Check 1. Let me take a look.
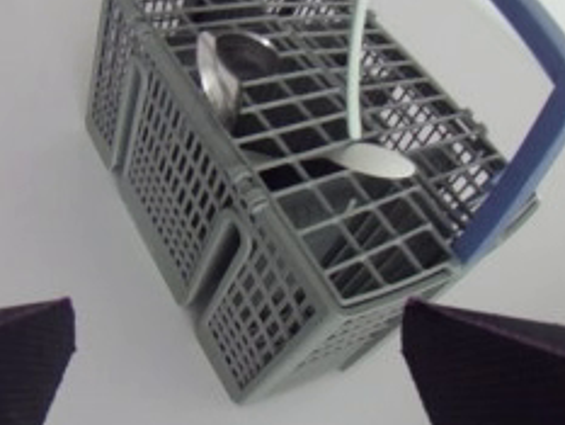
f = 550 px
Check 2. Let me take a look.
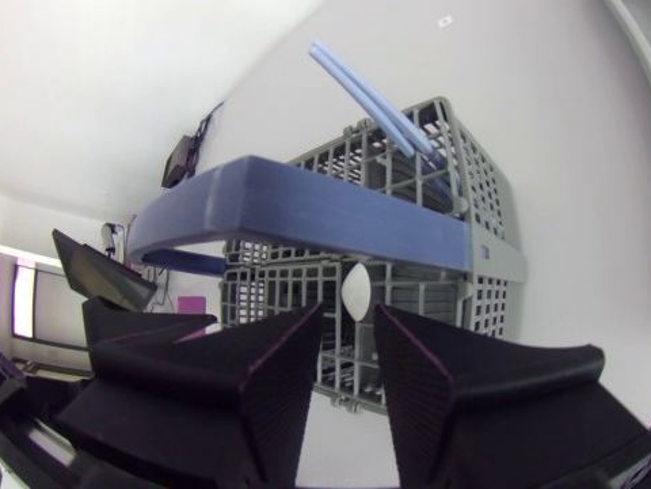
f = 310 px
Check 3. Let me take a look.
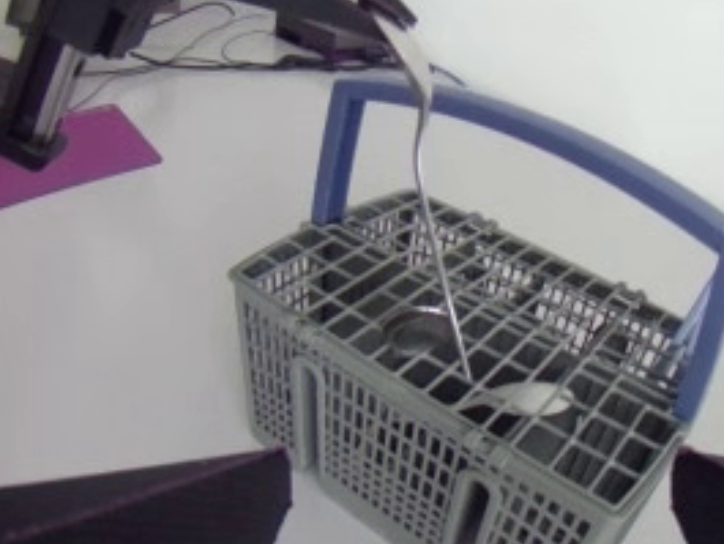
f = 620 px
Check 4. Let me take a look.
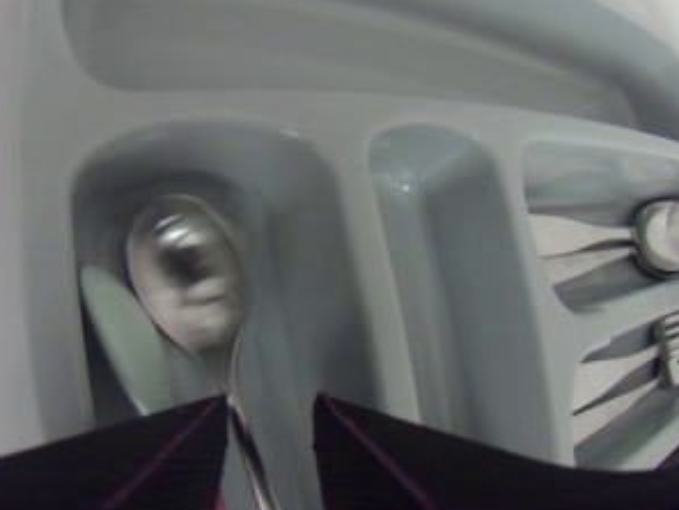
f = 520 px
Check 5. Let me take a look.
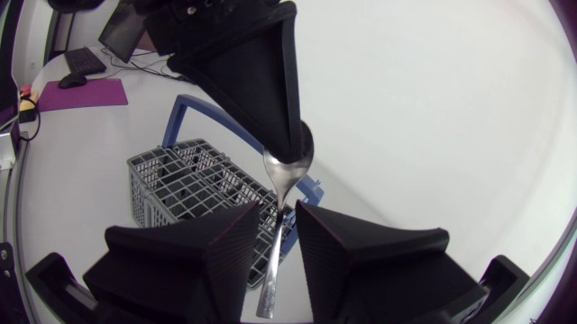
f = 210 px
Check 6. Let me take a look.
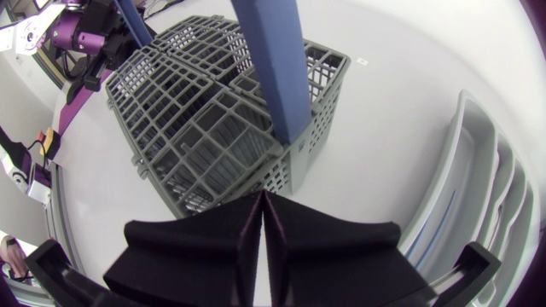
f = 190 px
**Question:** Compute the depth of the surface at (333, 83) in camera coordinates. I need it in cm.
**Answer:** 12.1 centimetres.

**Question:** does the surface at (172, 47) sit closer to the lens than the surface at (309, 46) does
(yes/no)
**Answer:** No.

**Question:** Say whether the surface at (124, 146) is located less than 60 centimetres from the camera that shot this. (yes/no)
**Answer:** Yes.

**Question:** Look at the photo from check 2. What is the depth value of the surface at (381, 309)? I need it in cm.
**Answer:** 9.4 centimetres.

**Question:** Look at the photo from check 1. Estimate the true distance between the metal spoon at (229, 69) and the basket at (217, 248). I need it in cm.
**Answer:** 8.0 centimetres.

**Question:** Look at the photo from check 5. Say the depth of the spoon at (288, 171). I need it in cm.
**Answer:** 11.5 centimetres.

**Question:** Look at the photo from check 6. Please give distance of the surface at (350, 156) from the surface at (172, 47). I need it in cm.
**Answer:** 22.7 centimetres.

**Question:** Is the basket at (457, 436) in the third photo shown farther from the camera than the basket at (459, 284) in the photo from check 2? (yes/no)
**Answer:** Yes.

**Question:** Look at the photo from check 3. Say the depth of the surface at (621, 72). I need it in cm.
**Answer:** 79.2 centimetres.

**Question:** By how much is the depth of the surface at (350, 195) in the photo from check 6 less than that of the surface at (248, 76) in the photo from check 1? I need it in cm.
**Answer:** 4.2 centimetres.

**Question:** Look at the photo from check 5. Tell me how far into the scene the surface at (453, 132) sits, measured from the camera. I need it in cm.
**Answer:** 48.3 centimetres.

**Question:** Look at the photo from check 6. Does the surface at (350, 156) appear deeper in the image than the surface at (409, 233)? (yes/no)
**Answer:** Yes.

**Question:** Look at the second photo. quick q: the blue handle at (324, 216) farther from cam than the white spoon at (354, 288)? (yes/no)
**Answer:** No.

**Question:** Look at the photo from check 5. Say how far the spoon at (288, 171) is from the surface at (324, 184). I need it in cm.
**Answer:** 57.7 centimetres.

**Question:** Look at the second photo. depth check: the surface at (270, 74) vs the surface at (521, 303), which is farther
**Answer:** The surface at (270, 74).

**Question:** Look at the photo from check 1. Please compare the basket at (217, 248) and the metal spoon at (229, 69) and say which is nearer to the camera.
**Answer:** The metal spoon.

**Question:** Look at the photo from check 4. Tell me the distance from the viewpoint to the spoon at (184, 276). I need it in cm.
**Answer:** 11.4 centimetres.

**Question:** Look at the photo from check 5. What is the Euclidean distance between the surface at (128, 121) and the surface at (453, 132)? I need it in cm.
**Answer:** 97.8 centimetres.

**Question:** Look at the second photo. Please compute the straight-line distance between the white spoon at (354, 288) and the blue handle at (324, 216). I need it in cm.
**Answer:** 7.2 centimetres.

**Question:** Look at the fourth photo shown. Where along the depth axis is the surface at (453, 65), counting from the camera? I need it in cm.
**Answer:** 21.6 centimetres.

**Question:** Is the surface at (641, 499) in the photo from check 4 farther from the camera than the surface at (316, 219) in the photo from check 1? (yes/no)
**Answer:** No.

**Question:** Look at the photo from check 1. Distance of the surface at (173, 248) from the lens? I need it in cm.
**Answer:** 28.0 centimetres.

